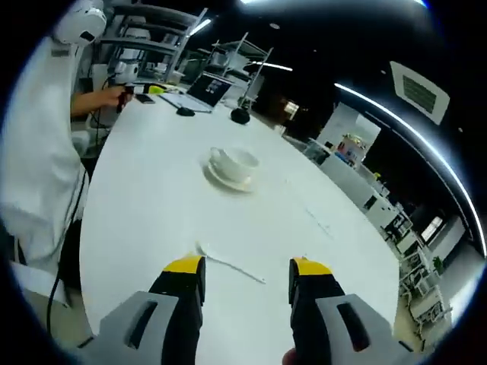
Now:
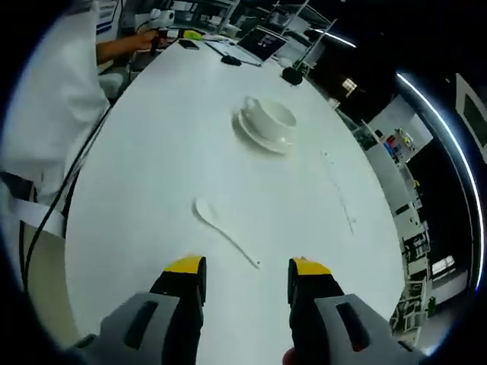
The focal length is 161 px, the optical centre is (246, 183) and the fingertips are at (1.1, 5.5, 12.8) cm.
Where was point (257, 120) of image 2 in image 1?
[224, 167]
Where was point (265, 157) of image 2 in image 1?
[237, 196]
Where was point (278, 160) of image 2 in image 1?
[249, 197]
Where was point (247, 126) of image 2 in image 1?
[217, 173]
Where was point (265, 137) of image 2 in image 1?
[234, 179]
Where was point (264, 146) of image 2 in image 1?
[234, 187]
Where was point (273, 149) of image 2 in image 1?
[243, 188]
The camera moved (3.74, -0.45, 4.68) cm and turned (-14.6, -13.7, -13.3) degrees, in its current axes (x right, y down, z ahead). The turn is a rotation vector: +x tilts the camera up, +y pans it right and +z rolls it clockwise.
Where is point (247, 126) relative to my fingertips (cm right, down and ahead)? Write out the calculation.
In image 1: (217, 173)
Lens distortion: small
Corrected for the turn = (217, 173) rotated by (14.6, 13.7, 13.3) degrees = (263, 129)
Parallax in x = 263 - 247 = 16 px
Pixels from centre = 263 - 246 = 17 px
Depth = (focal length · move right - pixels from centre · move ahead) / parallax = (161 · 3.74 - 17 · 4.68) / 16 = (602.14 - 79.56) / 16 = 522.58 / 16 = 32.7 cm
Right of the camera ≈ 0.3 cm
Down from the camera ≈ -12.1 cm
Offset = (right, down, depth) - fingertips = (0.3, -12.1, 32.7) - (1.1, 5.5, 12.8) = (-0.8, -17.6, 19.9) cm
Is that point where the fingertips would close? no
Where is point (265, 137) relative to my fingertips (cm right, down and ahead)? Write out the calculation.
In image 1: (234, 179)
Lens distortion: too large to triangulate
Estimated depth ≈ 32.5 cm
Right of the camera ≈ 4.1 cm
Down from the camera ≈ -9.7 cm
Offset = (right, down, depth) - fingertips = (4.1, -9.7, 32.5) - (1.1, 5.5, 12.8) = (3.0, -15.2, 19.7) cm
Is that point where the fingertips would close? no
